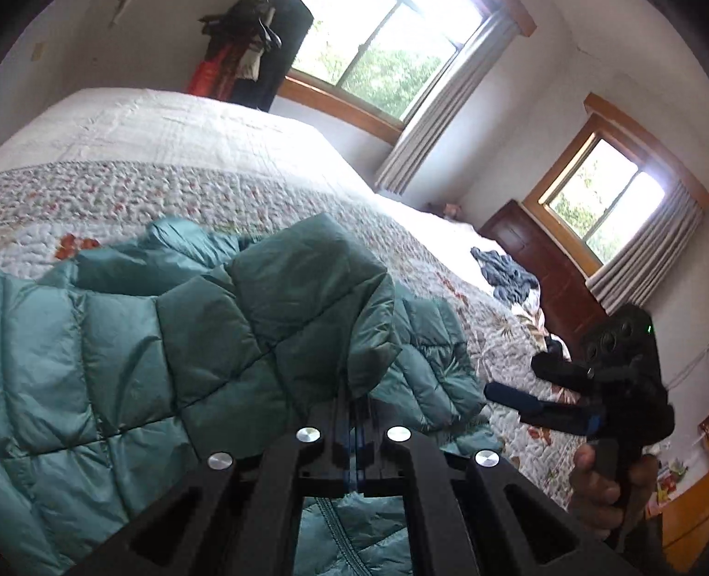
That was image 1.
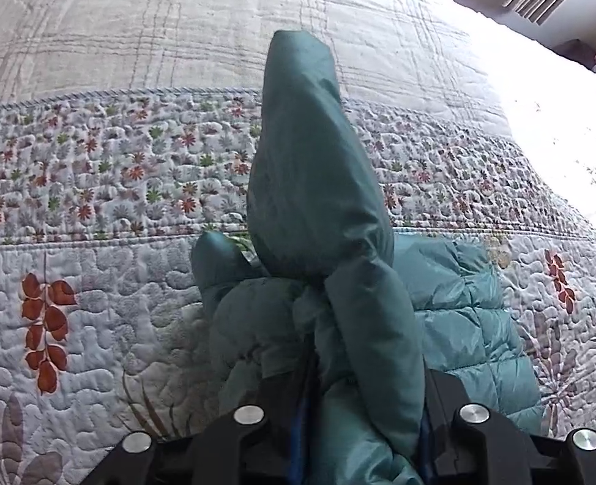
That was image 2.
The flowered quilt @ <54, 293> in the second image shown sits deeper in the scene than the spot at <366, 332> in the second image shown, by 0.19 m.
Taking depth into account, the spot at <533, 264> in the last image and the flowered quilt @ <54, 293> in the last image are 0.56 m apart.
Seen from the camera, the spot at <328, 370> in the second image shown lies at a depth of 0.10 m.
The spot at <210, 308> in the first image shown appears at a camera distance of 0.15 m.
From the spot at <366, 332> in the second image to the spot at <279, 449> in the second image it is 0.04 m.
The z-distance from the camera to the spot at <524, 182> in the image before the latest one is 2.36 m.
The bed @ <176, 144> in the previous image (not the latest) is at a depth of 0.41 m.
